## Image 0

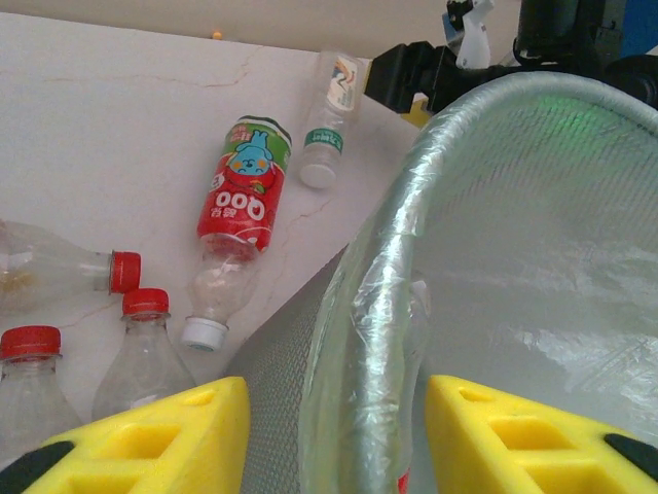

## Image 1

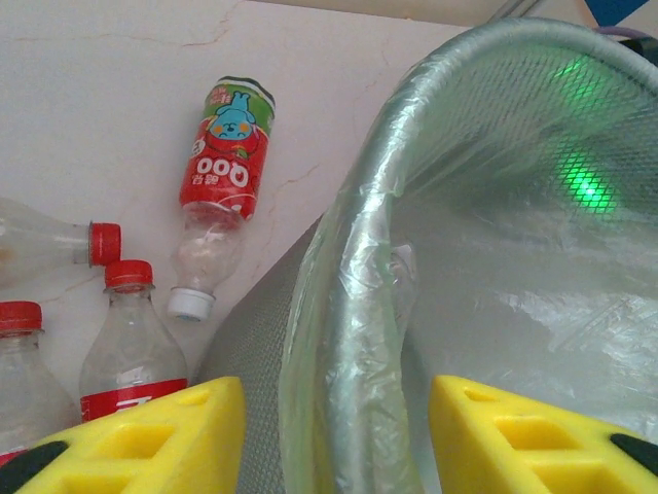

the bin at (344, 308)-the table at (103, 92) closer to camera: The bin
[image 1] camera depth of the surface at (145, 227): 323 mm
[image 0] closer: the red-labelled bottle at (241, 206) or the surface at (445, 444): The surface at (445, 444)
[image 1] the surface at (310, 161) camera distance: 425 mm
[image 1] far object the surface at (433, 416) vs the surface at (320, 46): The surface at (320, 46)
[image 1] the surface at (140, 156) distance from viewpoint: 341 mm
